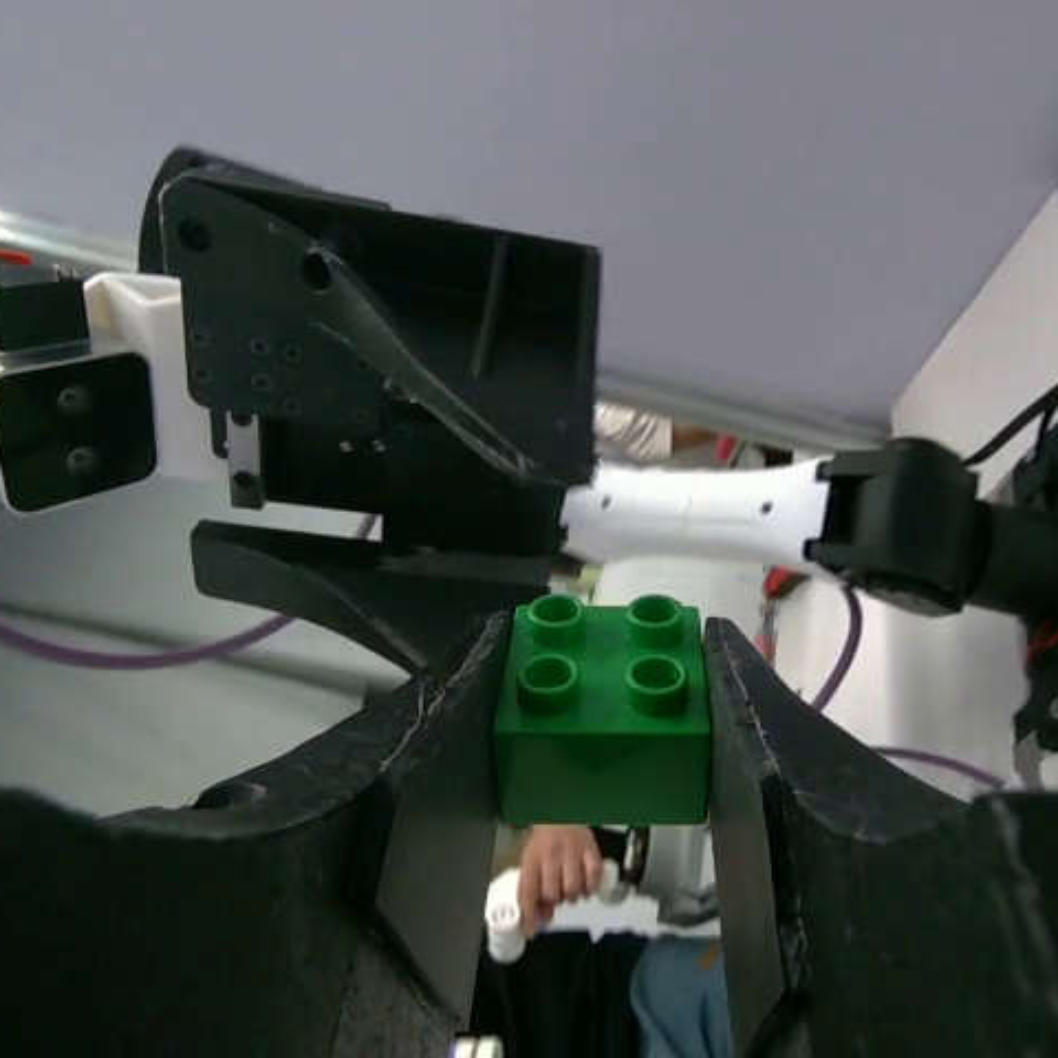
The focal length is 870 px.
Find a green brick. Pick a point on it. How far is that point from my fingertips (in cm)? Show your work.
Where the fingertips would meet: pixel (607, 632), depth ≈ 14.9 cm
Green brick: pixel (605, 706), depth ≈ 12.6 cm
Ahead = object depth - fingertip depth = 12.6 - 14.9 = -2.3 cm
Right of the fingertips ≈ 0.0 cm
Down from the fingertips ≈ 0.8 cm
Straight-line distance = √(ahead² + right² + down²) = √((-2.3)² + 0.0² + 0.8²) = 2.4 cm
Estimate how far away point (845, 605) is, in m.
0.869
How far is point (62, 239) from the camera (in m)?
0.755
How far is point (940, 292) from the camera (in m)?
0.717
